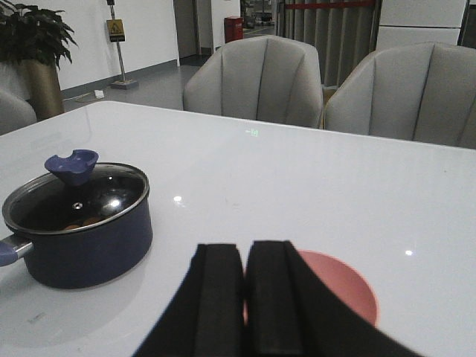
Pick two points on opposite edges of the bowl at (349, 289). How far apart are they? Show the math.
Physical size ≈ 9.3 cm
Edges: (311, 250), (378, 312)
Size in pixels = sqrt((378 - 311)^2 + (312 - 250)^2) = 91 px
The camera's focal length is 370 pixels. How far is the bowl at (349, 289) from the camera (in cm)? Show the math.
Depth = focal length * physical size / size in pixels = 370 * 9.3 / 91 = 37.8 cm
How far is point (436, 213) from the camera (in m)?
0.568
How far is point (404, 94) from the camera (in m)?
1.070
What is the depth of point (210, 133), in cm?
90.6
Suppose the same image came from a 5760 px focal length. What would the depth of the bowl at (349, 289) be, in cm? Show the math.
Depth = focal length * physical size / size in pixels = 5760 * 9.3 / 91 = 588.7 cm
